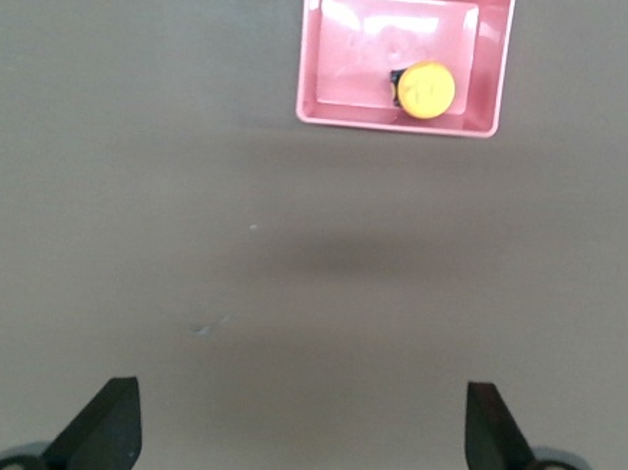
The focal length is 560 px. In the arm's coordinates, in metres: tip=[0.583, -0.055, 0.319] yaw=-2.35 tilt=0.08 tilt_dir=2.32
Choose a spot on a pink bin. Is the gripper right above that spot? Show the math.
Pink bin: pixel (374, 20)
Going straight down, the gripper lands at: (329, 190)
Offset right in the picture ≈ 0.039 m
Offset up in the picture ≈ 0.140 m
Picture right, in the arm's axes = (cos(yaw), sin(yaw)) = (cos(-2.35), sin(-2.35)) = (-0.703, -0.711)
Picture up, in the arm's axes = (-sin(yaw), cos(yaw)) = (0.711, -0.703)
Move = offset right × picture right + offset up × picture up = 0.039 × (-0.703, -0.711) + 0.140 × (0.711, -0.703) = (0.072, -0.126) m
Goal = tip + move = (0.583, -0.055) + (0.072, -0.126) = (0.655, -0.181) m
Distance to move = √(0.072² + (-0.126)²) = 0.145 m
Lined up (within 0.02 m)? 0.145 ≥ 0.02, so no
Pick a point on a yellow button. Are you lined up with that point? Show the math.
Yellow button: pixel (425, 92)
Going straight down, the gripper lands at: (329, 190)
Offset right in the picture ≈ 0.068 m
Offset up in the picture ≈ 0.084 m
Picture right, in the arm's axes = (cos(yaw), sin(yaw)) = (cos(-2.35), sin(-2.35)) = (-0.703, -0.711)
Picture up, in the arm's axes = (-sin(yaw), cos(yaw)) = (0.711, -0.703)
Move = offset right × picture right + offset up × picture up = 0.068 × (-0.703, -0.711) + 0.084 × (0.711, -0.703) = (0.012, -0.107) m
Goal = tip + move = (0.583, -0.055) + (0.012, -0.107) = (0.595, -0.162) m
Distance to move = √(0.012² + (-0.107)²) = 0.108 m
Lined up (within 0.02 m)? 0.108 ≥ 0.02, so no
